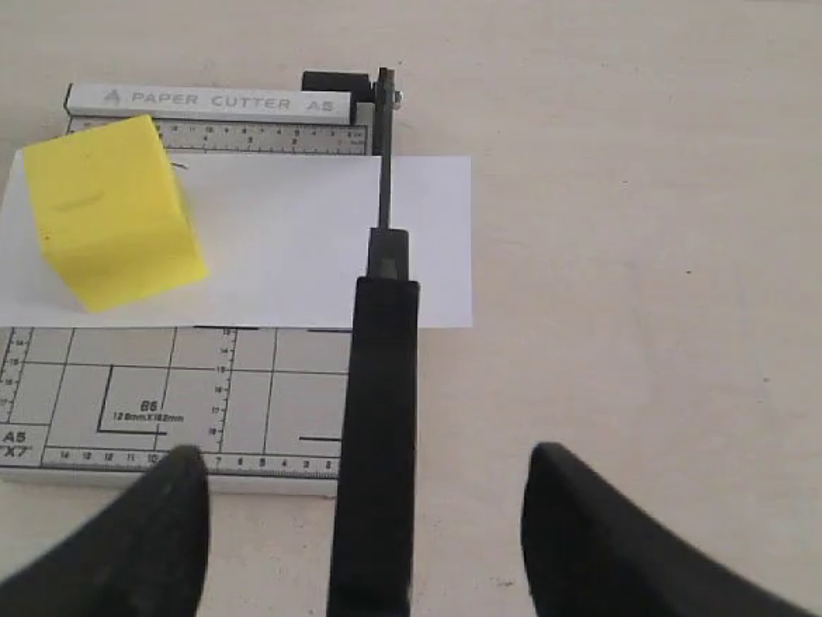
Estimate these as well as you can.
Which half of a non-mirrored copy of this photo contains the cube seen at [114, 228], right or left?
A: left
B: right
A
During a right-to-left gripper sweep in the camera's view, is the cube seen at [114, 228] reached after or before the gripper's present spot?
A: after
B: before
A
